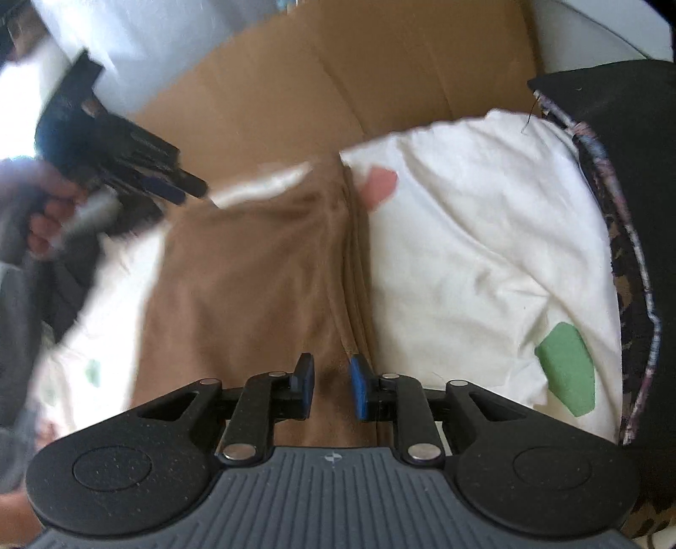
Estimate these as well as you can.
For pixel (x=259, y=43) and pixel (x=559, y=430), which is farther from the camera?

pixel (x=259, y=43)

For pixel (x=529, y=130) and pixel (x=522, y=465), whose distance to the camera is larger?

pixel (x=529, y=130)

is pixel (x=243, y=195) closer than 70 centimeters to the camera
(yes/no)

yes

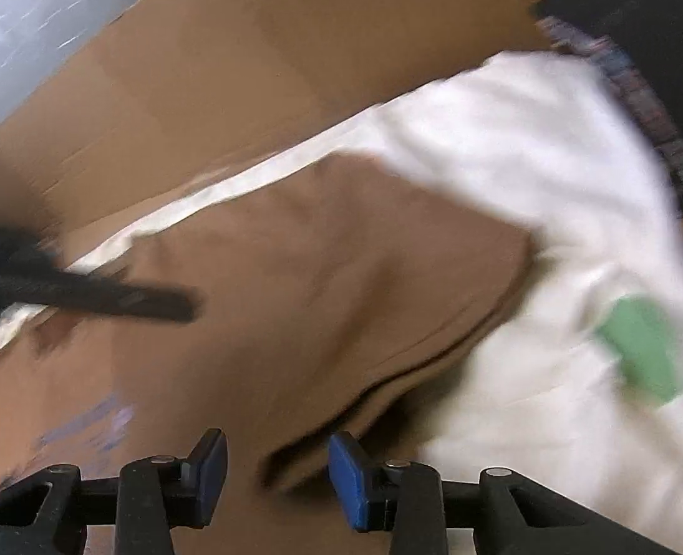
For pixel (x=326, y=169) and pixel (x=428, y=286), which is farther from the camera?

pixel (x=326, y=169)

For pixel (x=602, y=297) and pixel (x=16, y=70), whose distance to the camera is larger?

pixel (x=16, y=70)

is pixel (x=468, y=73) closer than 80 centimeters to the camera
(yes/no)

yes

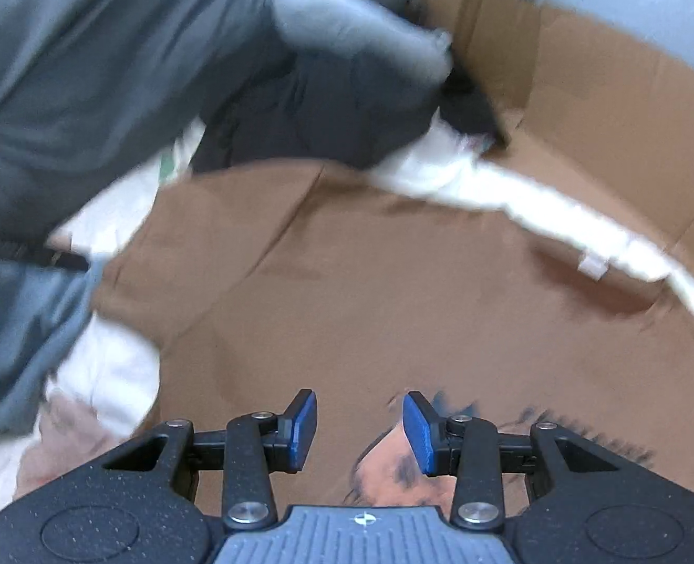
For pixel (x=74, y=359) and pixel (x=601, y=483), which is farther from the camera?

pixel (x=74, y=359)

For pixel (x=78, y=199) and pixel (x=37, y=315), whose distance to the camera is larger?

pixel (x=78, y=199)

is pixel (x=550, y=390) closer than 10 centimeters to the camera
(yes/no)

no

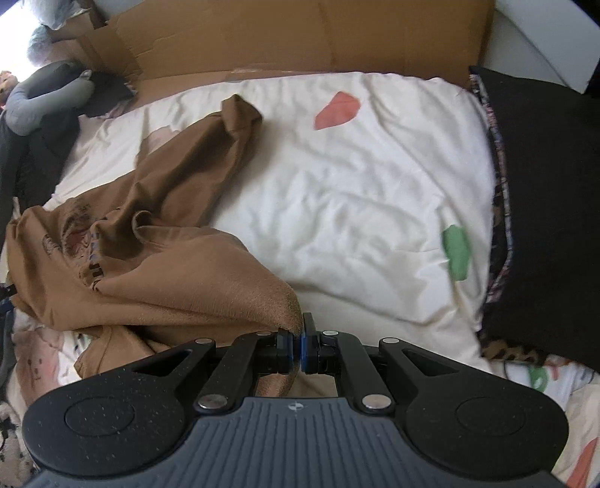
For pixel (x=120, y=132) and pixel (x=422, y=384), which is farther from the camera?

pixel (x=120, y=132)

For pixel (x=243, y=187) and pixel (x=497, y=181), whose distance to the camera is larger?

pixel (x=243, y=187)

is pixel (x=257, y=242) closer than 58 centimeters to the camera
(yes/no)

yes

